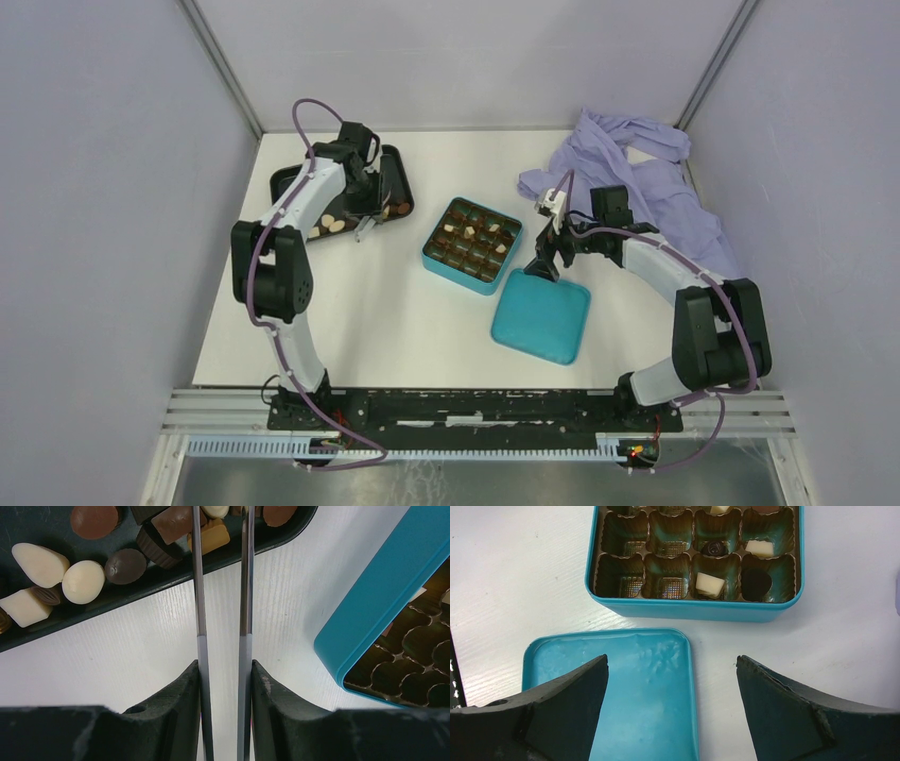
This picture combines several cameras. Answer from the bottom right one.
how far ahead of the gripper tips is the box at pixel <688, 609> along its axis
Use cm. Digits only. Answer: 6.1
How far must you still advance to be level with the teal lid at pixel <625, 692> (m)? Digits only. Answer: 0.022
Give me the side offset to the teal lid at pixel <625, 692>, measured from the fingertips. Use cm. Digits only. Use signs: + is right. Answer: -4.9
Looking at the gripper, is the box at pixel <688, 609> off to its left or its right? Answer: right
